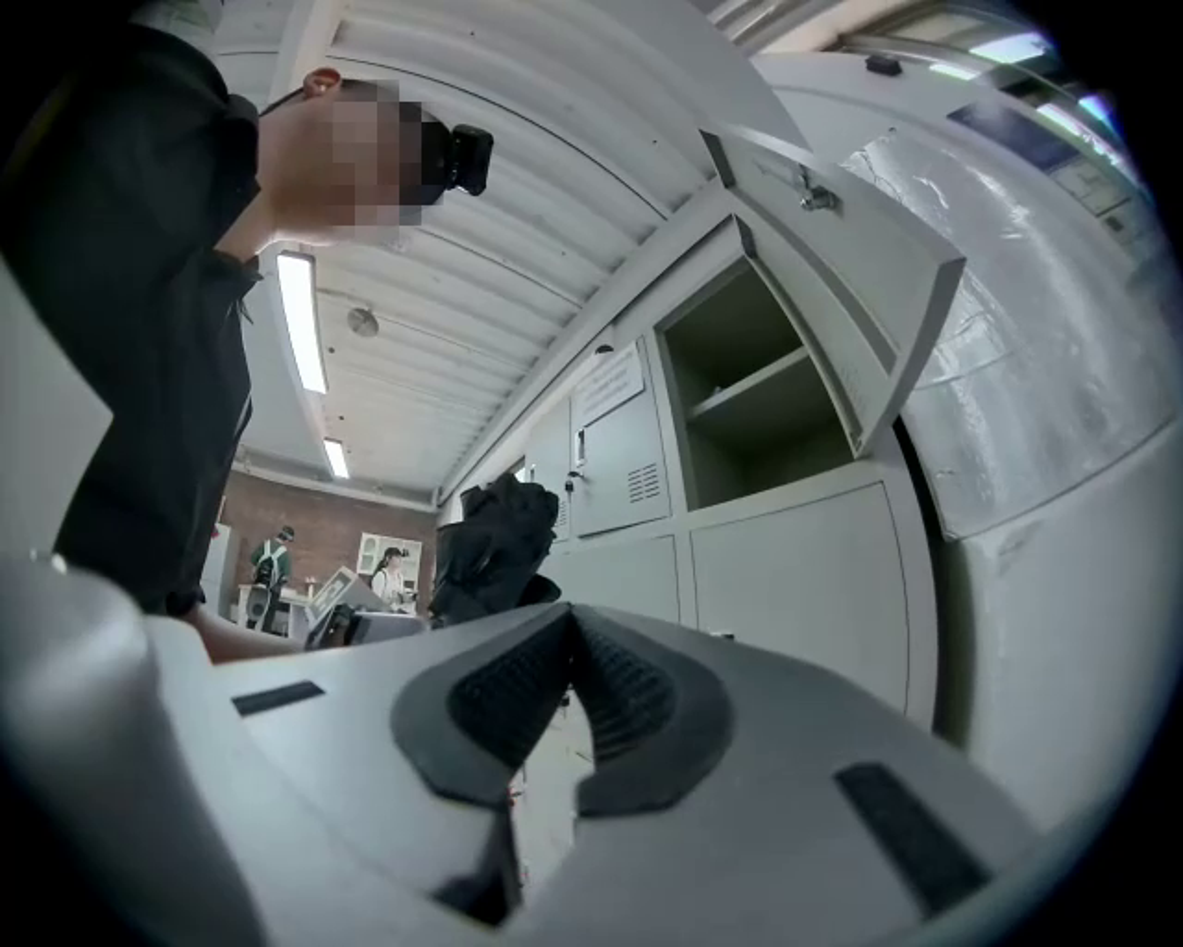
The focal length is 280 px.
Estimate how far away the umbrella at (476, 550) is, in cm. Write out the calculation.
Real span ≈ 9.8 cm
Opposite edges: (437, 550), (549, 550)
Span in the image = 549 − 437 = 112 px
Depth = focal length × real span ÷ span in the image = 280 × 9.8 ÷ 112 = 24.5 cm
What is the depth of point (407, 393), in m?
2.233
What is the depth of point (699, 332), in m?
0.565
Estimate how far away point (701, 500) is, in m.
0.447
